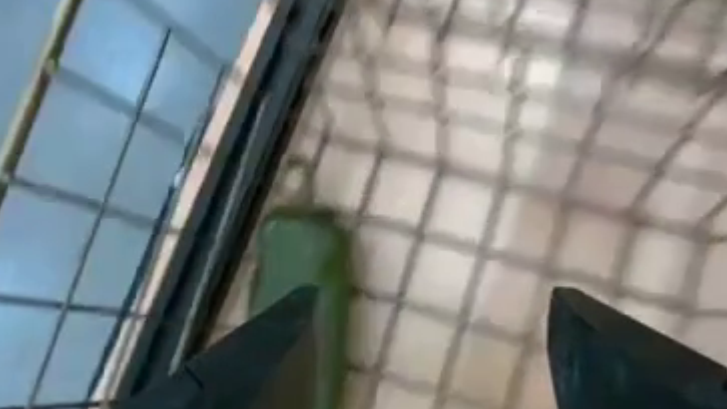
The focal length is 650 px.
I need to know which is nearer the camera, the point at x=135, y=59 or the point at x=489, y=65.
point at x=489, y=65
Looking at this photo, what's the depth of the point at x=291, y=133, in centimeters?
27.6
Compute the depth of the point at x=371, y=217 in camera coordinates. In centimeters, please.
26.6
